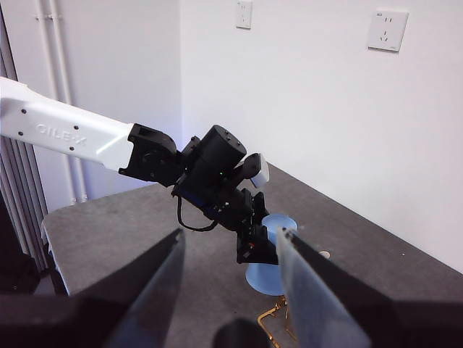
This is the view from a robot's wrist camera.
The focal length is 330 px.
- EE-frame vertical error the cup at [263, 278] (inches; count down as positive): +10.7
- the cup at [263, 278] offset from the gripper tips along pointing direction (inches): 12.5
- gripper lateral delta to the cup at [263, 278] (inches; count right as positive): +1.6
